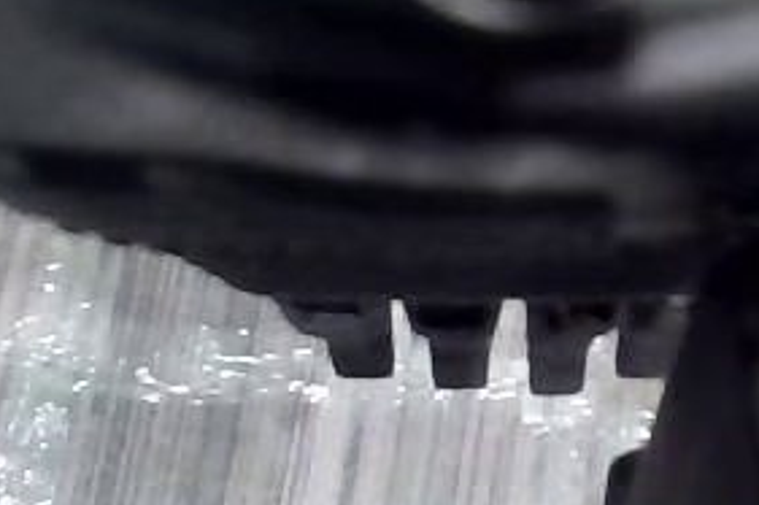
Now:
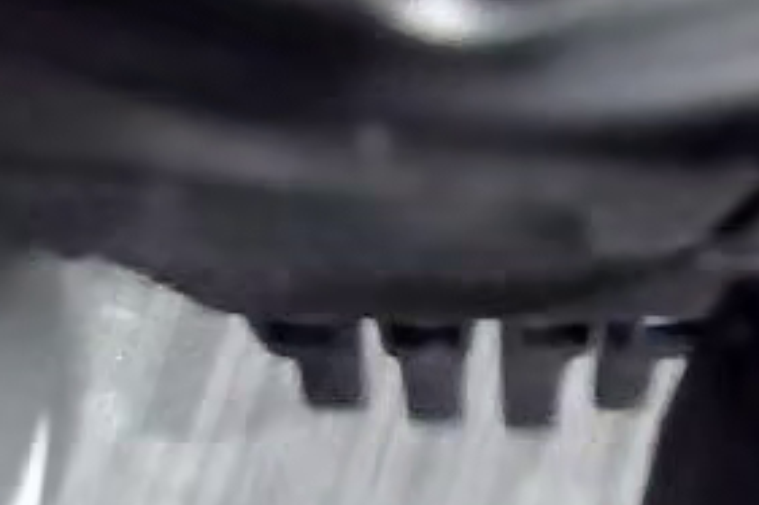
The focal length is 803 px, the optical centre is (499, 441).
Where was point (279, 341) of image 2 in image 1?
on the gripper
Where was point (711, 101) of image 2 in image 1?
moved
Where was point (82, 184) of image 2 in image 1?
on the gripper
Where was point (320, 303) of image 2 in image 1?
on the gripper
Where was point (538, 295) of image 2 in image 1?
on the gripper
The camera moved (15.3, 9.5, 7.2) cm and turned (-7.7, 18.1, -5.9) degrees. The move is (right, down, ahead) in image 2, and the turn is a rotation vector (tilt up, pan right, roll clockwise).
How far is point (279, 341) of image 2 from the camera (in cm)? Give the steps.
Match in image 1: it moves with the camera, so can't triangulate
Depth ~ 10.0 cm
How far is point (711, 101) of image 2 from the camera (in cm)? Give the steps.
Match in image 1: it moved, so can't triangulate
Depth ~ 4.7 cm
